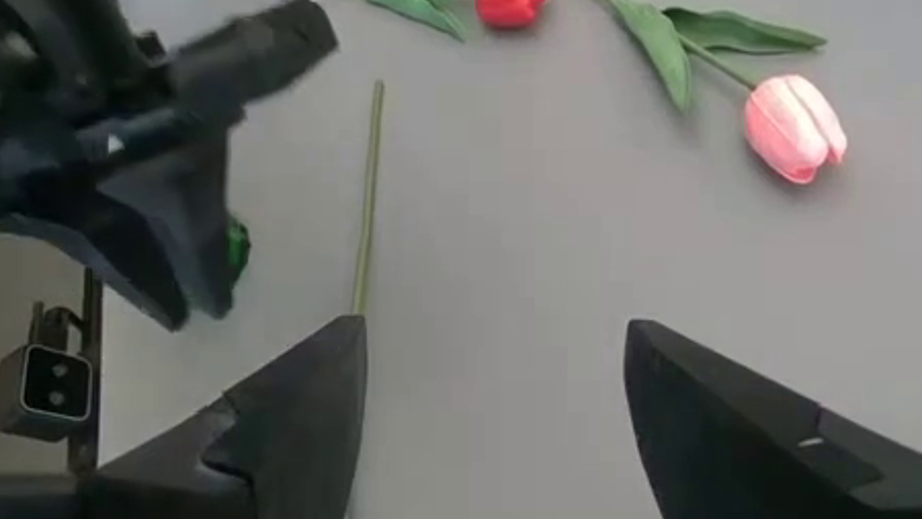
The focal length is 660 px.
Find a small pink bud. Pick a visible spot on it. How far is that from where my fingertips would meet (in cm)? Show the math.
Where the fingertips would meet: at (503, 341), depth ≈ 10.9 cm
Small pink bud: at (793, 130), depth ≈ 26.7 cm
Ahead = object depth - fingertip depth = 26.7 - 10.9 = 15.8 cm
Right of the fingertips ≈ 13.3 cm
Down from the fingertips ≈ -5.8 cm
Distance = √(ahead² + right² + down²) = √(15.8² + 13.3² + (-5.8)²) = 21.5 cm
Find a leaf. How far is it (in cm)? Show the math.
Pixel: (720, 29)
Opposite edges: (675, 24), (824, 42)
Span in the image = √((824 - 675)² + (42 - 24)²) = 150 px
True span ≈ 6.8 cm
Distance from the camera = focal length × true span / span in the image = 660 × 6.8 / 150 = 29.9 cm
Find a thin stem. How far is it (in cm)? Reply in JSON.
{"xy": [380, 89], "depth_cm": 42.2}
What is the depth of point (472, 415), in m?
0.298
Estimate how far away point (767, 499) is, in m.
0.068
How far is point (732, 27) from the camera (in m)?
0.320
